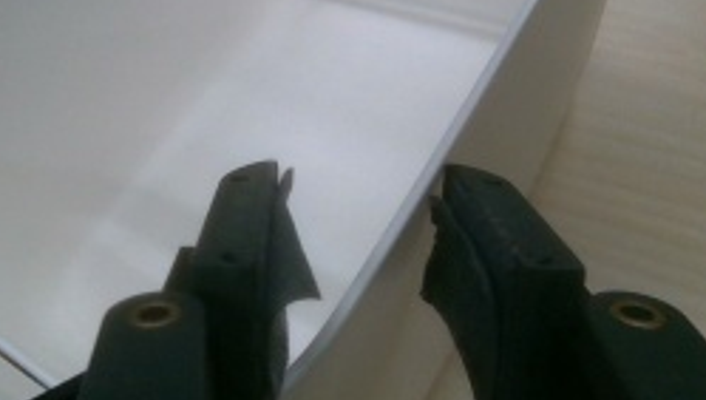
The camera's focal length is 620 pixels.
The surface at <35, 188> closer than 20 cm to the lens? no
Which one is more distant from the lens: the surface at <245, 205> or the surface at <662, 38>? surface at <662, 38>
How much farther from the camera is the surface at <267, 78> than the surface at <318, 259>? (Unit: centimeters) 5.3
What's the distance between the surface at <662, 38> and the surface at <267, 78>? (Unit: centimeters) 18.7
What's the distance from my viewpoint to the surface at <140, 336>? (Unit: centimeters) 6.3
Say the depth of the surface at <568, 131>. (Unit: centimeters) 27.3
